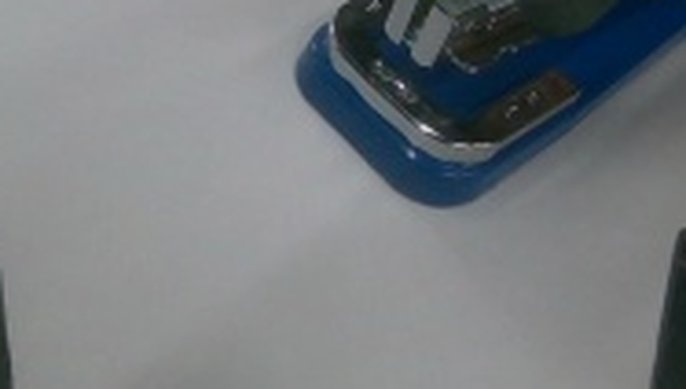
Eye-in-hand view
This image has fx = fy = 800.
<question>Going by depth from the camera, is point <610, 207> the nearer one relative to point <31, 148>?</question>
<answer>nope</answer>
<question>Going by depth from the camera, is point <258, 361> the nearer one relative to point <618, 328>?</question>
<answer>yep</answer>
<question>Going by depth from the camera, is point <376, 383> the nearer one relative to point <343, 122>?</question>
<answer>yep</answer>
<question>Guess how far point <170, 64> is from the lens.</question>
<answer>199 millimeters</answer>
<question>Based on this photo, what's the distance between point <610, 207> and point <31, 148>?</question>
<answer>141 millimeters</answer>
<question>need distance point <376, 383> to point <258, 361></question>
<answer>24 millimeters</answer>
